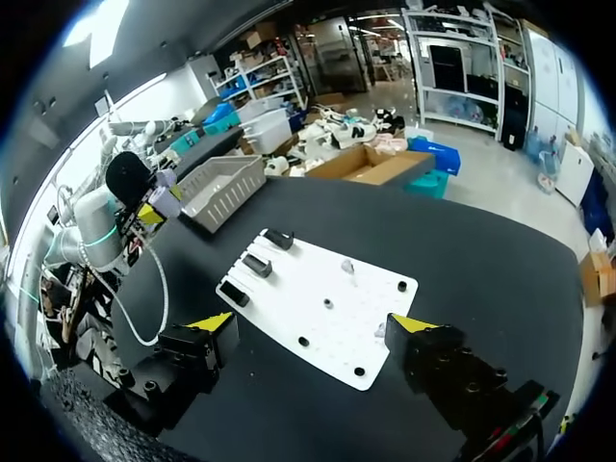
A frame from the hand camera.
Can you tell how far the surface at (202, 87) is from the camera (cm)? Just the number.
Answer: 313.1
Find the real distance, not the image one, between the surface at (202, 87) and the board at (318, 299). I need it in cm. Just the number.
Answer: 526.2
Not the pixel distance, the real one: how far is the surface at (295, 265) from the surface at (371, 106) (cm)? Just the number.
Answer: 394.6
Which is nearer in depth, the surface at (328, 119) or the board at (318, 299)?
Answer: board at (318, 299)
